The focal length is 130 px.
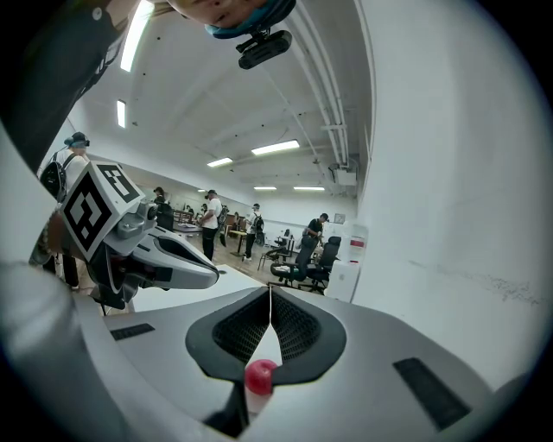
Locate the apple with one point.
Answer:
(259, 377)

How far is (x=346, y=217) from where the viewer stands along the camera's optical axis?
15.052 ft

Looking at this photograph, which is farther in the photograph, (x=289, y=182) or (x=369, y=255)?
(x=289, y=182)

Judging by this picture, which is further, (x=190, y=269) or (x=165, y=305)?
(x=165, y=305)

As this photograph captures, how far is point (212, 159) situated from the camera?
4811mm

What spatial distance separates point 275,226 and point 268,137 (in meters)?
3.121

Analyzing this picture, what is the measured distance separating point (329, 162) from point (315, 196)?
147.8cm

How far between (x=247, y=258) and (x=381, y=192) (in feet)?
11.711

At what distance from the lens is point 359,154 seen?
110.08 inches

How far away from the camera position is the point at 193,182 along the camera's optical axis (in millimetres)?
4477

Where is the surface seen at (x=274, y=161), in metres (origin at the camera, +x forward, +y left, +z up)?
(4.167, 0.043, 2.051)

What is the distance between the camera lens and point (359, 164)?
3.075 meters

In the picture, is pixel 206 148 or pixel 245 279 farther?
pixel 206 148

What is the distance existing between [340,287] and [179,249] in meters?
1.500

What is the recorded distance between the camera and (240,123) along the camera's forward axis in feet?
9.143

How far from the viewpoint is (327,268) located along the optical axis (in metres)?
2.055

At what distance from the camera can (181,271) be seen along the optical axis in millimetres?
119

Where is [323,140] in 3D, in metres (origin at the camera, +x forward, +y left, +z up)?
(2.891, -1.216, 2.069)
